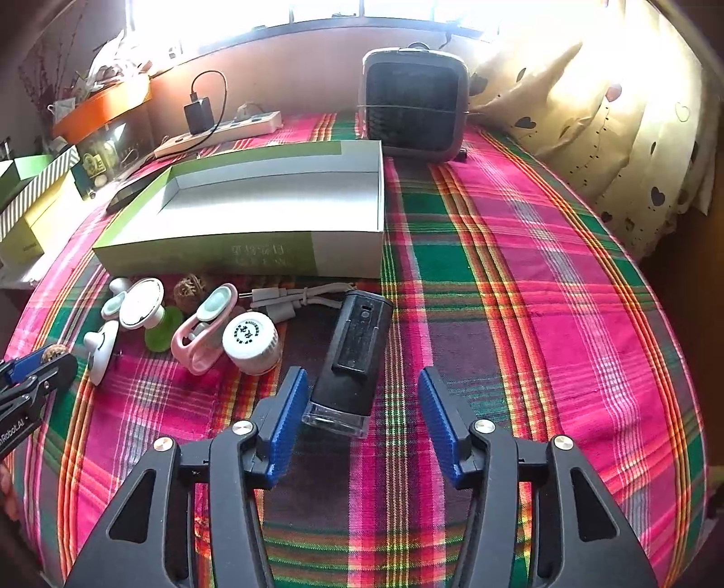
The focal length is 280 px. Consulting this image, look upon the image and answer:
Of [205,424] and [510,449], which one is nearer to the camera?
[510,449]

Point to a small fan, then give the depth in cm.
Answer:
[414, 106], 22.8 cm

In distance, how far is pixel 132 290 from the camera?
0.124 meters

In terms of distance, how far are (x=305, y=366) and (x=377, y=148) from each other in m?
0.205

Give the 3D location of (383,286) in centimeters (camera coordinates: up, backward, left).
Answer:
(1.0, -16.4, -1.4)

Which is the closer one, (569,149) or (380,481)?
(380,481)

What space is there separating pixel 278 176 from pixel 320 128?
206mm

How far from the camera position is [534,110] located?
1.149ft

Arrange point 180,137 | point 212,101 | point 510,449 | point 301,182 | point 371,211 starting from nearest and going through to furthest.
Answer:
point 510,449, point 371,211, point 301,182, point 180,137, point 212,101

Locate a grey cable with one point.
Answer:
(294, 298)

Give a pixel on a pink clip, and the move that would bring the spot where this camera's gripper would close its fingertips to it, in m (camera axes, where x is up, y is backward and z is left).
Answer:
[203, 332], offset (0.022, 0.009, 0.077)

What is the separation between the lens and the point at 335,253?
0.495 ft

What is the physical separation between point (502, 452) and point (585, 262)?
8.22 inches

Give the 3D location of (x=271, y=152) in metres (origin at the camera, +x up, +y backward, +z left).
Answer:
(0.149, -0.237, 0.087)

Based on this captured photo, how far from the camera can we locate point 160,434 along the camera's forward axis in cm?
10.4

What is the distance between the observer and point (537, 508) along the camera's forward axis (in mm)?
51

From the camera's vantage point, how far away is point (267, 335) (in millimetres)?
122

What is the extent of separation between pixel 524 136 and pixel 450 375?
0.567 m

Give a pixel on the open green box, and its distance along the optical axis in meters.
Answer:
(254, 251), 0.151 meters

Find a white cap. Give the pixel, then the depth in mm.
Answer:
(251, 337), 121 mm

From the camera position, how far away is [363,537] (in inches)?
3.22

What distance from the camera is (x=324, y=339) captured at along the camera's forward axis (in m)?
0.142
